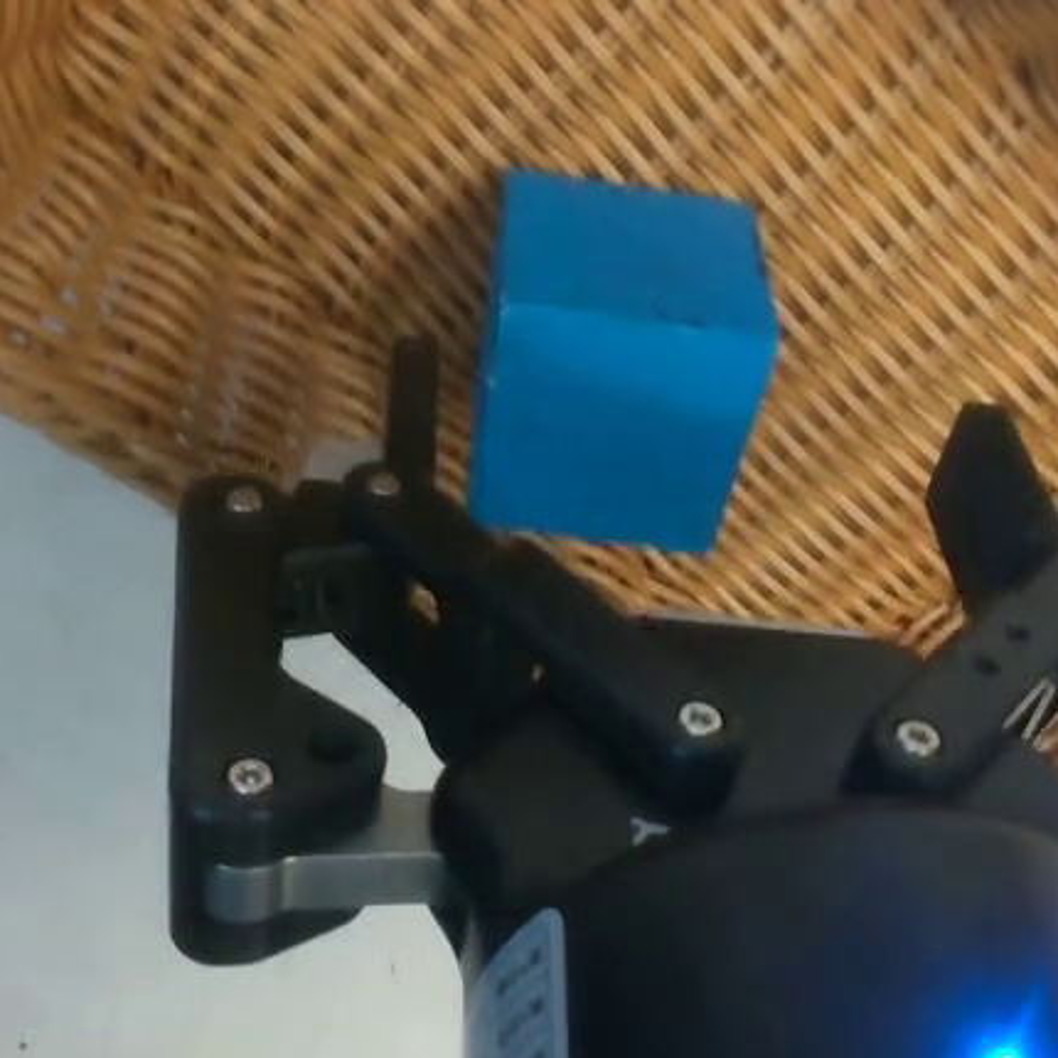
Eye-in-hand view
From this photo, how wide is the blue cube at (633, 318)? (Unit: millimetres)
44 mm
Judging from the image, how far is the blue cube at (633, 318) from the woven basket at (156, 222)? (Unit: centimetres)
11.1 cm
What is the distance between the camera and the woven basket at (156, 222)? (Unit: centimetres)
29.0 cm
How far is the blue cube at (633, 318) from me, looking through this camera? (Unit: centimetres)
22.8 cm
